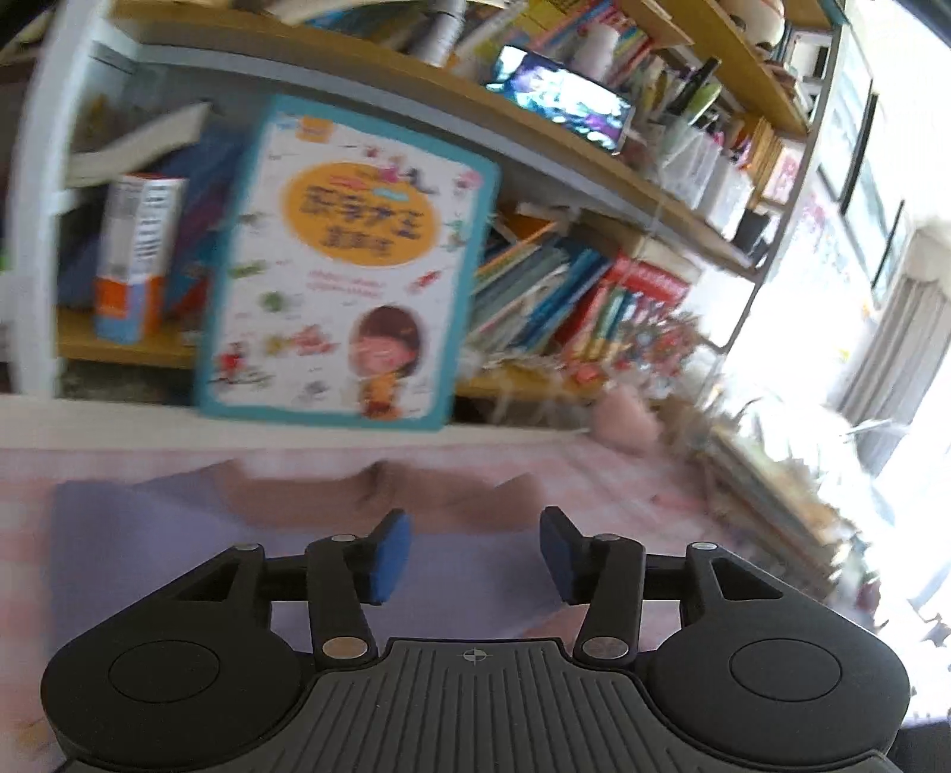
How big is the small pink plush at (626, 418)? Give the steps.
Actual size ≈ 7.8 cm
Opposite edges: (616, 448), (636, 393)
Size in the image = √((636 − 616)² + (448 − 393)²) = 59 px
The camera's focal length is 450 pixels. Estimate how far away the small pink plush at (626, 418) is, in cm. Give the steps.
Depth = focal length × actual size / size in the image = 450 × 7.8 / 59 = 59.5 cm
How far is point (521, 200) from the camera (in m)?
0.60
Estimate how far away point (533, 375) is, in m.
0.57
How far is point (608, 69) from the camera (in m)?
0.37
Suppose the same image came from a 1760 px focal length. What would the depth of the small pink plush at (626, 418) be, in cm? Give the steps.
Depth = focal length × actual size / size in the image = 1760 × 7.8 / 59 = 232.7 cm
